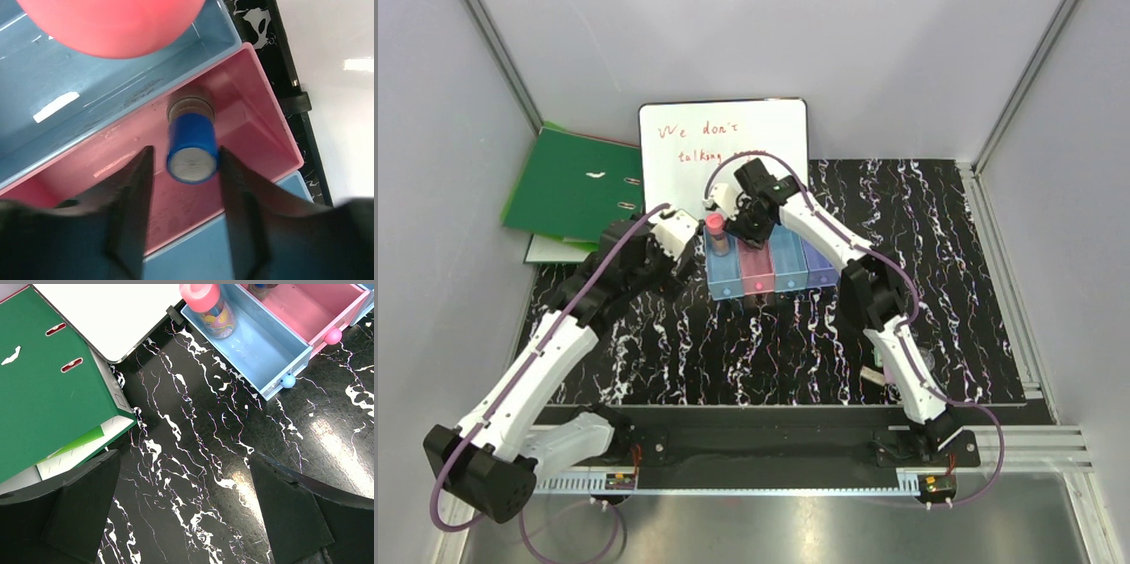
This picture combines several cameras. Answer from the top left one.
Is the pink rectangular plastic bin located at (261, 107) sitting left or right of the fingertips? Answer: right
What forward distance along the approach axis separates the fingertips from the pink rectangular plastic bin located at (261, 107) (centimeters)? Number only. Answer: 1.9
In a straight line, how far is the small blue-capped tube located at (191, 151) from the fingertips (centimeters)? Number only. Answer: 2.4
